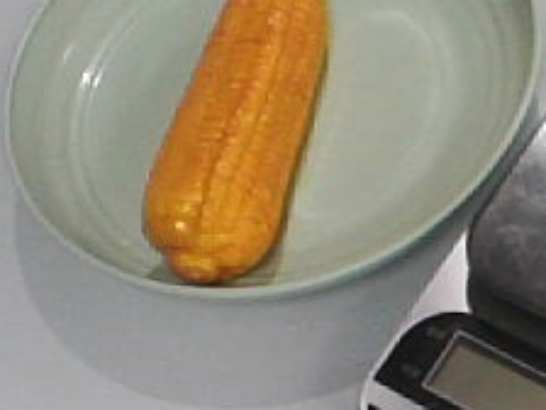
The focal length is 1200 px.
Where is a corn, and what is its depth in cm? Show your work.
Position in the image: (223, 172)
Edge pixels: (183, 99), (305, 133)
Apparent size = sqrt((305 - 183)^2 + (133 - 99)^2) = 127 px
Physical size: about 4.3 cm
Distance = focal length * physical size / apparent size = 1200 * 4.3 / 127 = 40.6 cm
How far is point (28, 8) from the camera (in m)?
0.510
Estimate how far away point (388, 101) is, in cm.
44.1
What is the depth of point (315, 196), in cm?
42.3
